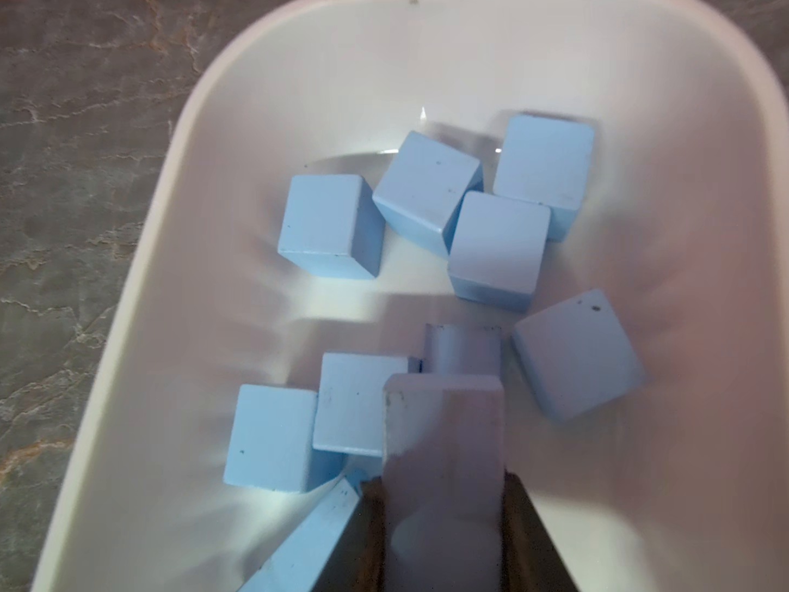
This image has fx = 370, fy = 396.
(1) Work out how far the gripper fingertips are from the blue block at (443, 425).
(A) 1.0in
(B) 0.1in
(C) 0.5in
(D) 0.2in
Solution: A
